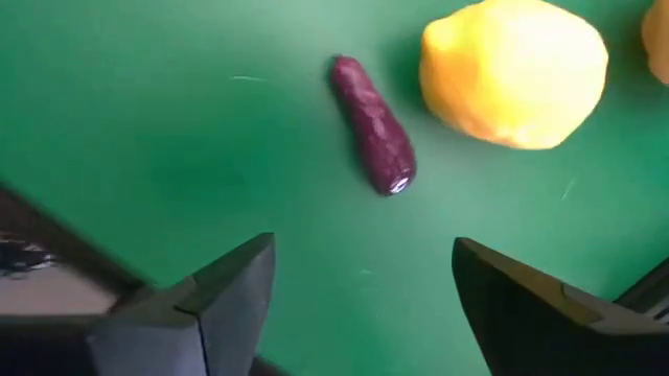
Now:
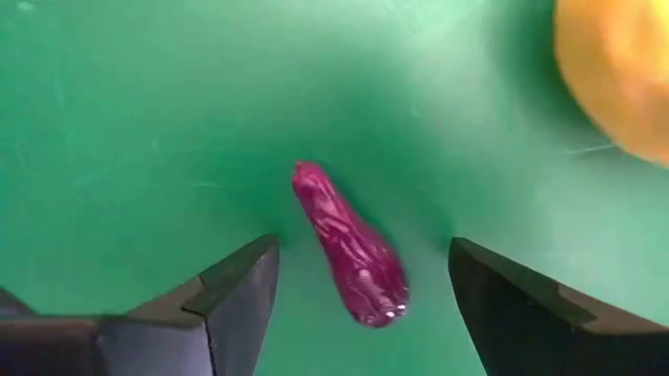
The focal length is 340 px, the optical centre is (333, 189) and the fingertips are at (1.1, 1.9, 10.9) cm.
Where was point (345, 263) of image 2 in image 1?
[375, 130]
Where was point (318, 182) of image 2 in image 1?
[355, 69]
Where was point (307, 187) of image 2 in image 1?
[346, 72]
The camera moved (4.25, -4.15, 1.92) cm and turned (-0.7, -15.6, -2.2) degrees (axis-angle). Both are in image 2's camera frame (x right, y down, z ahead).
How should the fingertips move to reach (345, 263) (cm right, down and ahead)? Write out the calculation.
Match in image 1: (375, 130)
Lens distortion: small
Corrected for the turn = (375, 130) rotated by (0.7, 15.6, 2.2) degrees = (478, 125)
Parallax in y = 125 - 263 = -138 px
Pixels from centre = 125 - 189 = -64 px
Depth = (focal length × move down - pixels from centre × move ahead) / parallax = (340 × (-4.15) - (-64) × 1.92) / (-138) = (-1411 - (-122.88)) / (-138) = -1288.12 / (-138) = 9.3 cm
Right of the camera = (x - centre x) × depth / focal length = (345 - 333) × 9.3 / 340 = 0.3 cm
Down from the camera = (y - centre y) × depth / focal length = (263 - 189) × 9.3 / 340 = 2.0 cm
Offset = (right, down, depth) - fingertips = (0.3, 2.0, 9.3) - (1.1, 1.9, 10.9) = (-0.8, 0.1, -1.6) cm
Between the fingers? yes
